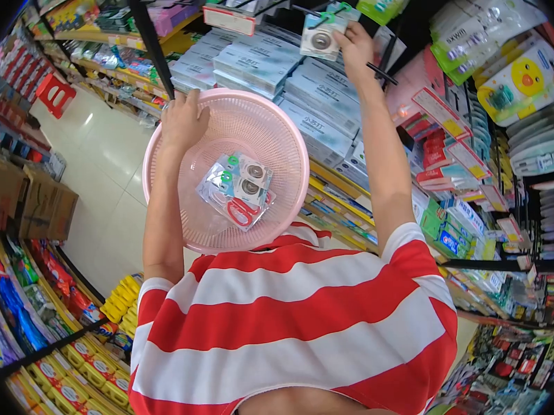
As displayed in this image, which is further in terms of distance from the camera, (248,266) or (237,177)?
(237,177)

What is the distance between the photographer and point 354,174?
0.554m

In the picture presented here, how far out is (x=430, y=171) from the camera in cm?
40.7

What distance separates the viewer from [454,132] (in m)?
0.206

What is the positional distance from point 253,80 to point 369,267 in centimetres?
45.4

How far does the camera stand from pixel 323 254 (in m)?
0.303

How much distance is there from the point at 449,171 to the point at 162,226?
22.64 inches

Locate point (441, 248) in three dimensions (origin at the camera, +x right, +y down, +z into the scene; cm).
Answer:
(57.5, 14.4, 57.4)

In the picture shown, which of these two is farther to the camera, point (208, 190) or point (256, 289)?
point (208, 190)

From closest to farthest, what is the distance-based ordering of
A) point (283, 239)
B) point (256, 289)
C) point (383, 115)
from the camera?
point (256, 289) < point (383, 115) < point (283, 239)

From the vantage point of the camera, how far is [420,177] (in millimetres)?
449

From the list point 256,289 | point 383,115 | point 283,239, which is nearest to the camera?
point 256,289

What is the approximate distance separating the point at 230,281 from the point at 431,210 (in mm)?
643

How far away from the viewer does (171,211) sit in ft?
1.001

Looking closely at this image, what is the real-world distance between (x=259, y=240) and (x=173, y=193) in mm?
187

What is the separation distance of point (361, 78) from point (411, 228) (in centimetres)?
24.5

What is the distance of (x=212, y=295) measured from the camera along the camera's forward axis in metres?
0.230

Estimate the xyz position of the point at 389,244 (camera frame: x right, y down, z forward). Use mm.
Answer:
(154, 51, 259)

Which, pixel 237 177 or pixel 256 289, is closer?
pixel 256 289

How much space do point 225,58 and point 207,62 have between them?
12.6 cm

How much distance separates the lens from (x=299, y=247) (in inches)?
13.09

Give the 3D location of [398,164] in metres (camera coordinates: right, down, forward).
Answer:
(0.190, -0.067, 0.291)

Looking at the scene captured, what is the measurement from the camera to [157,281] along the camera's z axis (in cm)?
25.4
